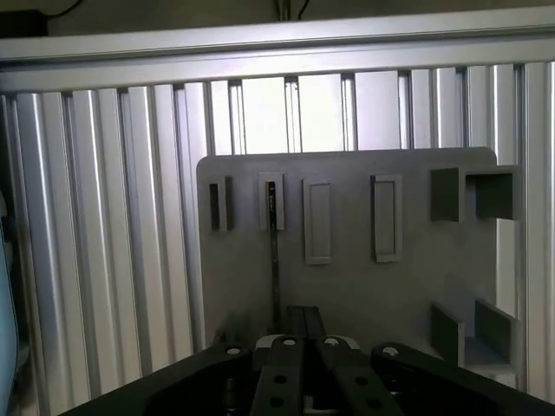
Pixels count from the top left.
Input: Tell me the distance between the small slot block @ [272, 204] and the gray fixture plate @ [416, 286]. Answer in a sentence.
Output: Between the small slot block @ [272, 204] and the gray fixture plate @ [416, 286], the distance is 11.8 cm.
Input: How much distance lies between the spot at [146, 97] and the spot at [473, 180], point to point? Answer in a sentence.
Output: The actual distance between the spot at [146, 97] and the spot at [473, 180] is close to 23.5 cm.
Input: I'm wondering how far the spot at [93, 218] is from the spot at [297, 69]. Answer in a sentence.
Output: As the crow flies, the spot at [297, 69] to the spot at [93, 218] is 18.1 cm.
